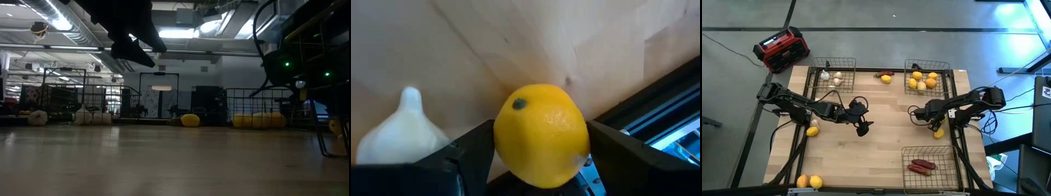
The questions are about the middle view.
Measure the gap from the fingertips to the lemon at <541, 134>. 1.2 inches.
